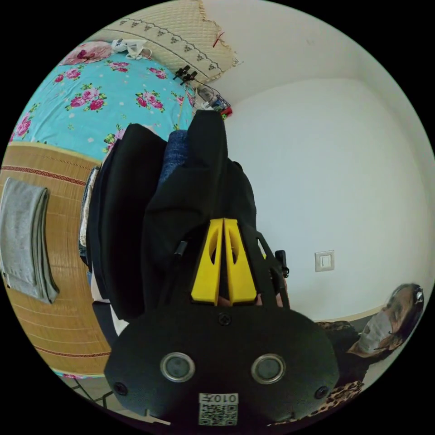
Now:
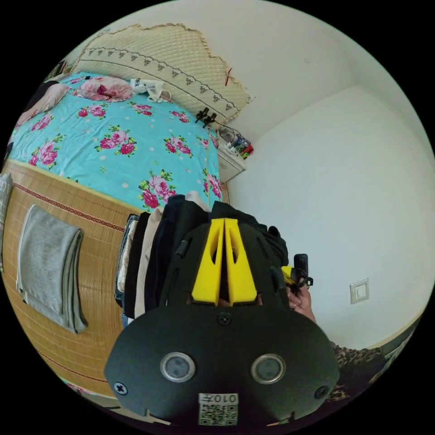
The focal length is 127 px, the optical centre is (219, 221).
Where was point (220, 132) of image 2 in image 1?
[198, 91]
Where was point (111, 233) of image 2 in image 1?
[75, 188]
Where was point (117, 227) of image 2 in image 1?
[81, 182]
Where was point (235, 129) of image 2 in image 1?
[215, 89]
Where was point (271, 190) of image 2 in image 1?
[245, 153]
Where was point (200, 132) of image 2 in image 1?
[176, 89]
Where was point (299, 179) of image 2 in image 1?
[275, 146]
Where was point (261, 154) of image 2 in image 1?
[240, 117]
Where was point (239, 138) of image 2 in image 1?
[218, 99]
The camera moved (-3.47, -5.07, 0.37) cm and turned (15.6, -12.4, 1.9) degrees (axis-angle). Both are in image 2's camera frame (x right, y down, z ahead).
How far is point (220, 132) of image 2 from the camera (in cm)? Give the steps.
In image 1: (198, 91)
Lens distortion: too large to triangulate
Depth ≈ 135.0 cm
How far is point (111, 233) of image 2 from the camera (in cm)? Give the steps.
In image 1: (75, 188)
Lens distortion: too large to triangulate
Depth ≈ 34.2 cm
